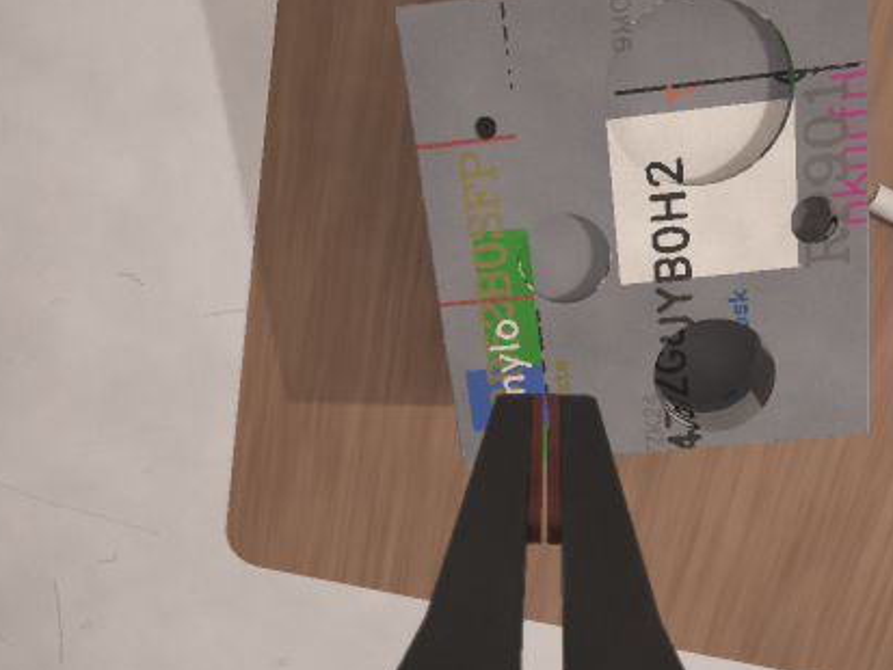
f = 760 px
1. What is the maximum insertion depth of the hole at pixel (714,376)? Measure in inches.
0.9 inches.
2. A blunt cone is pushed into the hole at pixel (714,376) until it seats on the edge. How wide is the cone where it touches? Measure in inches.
1.4 inches.
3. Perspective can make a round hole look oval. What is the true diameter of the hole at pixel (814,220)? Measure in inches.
0.5 inches.
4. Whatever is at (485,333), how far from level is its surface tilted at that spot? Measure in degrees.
0 degrees.
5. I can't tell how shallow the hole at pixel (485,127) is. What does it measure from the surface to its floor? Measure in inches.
0.3 inches.
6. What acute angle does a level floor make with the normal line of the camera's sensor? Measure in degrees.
71 degrees.
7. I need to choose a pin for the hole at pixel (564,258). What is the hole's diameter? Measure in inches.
1.1 inches.
